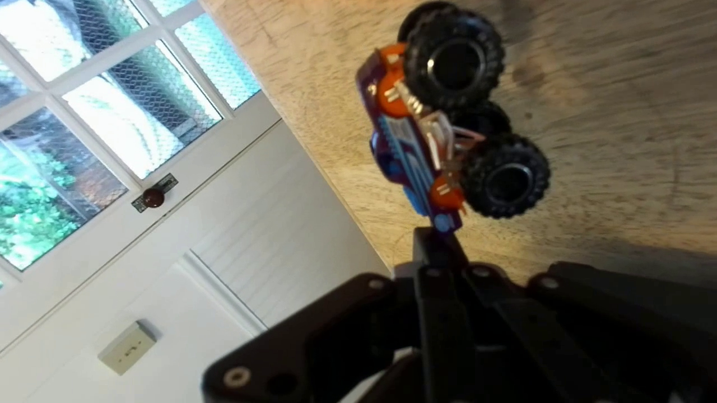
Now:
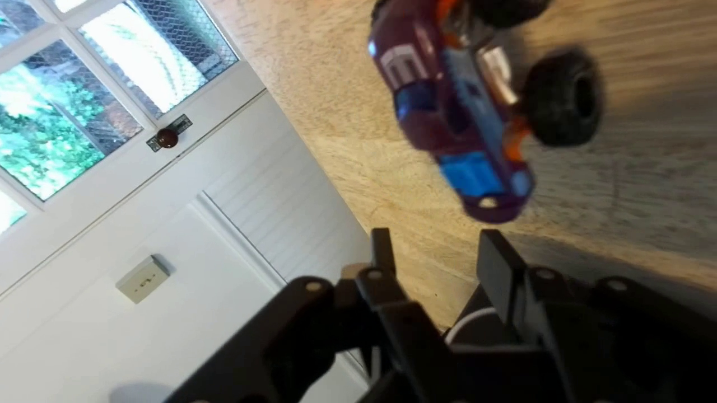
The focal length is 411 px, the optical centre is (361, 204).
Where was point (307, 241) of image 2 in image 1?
[298, 294]
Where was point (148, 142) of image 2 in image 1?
[133, 203]
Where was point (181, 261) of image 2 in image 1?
[168, 324]
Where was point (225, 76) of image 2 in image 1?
[210, 134]
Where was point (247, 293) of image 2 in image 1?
hidden
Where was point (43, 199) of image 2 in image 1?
[21, 269]
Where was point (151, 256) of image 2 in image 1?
[136, 322]
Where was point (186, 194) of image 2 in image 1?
[173, 253]
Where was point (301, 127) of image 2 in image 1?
[324, 160]
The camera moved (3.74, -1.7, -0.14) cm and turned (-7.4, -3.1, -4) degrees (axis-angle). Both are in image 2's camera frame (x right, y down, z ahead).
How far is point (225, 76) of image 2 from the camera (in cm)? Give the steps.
Match in image 1: (210, 134)
Lens distortion: small
Without the rotation = (210, 134) rotated by (7.4, 3.1, 4) degrees = (237, 70)
Shift in x = 237 - 225 = 12 px
Pixels from centre = 237 - 361 = -124 px
Depth = (focal length * move right - pixels from centre * move ahead) / shift = (411 * 3.74 - (-124) * (-0.14)) / 12 = (1537.14 - 17.36) / 12 = 1519.78 / 12 = 126.6 cm
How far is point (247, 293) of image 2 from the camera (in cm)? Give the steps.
Match in image 1: hidden, so can't triangulate
Depth by eye ≈ 130.0 cm
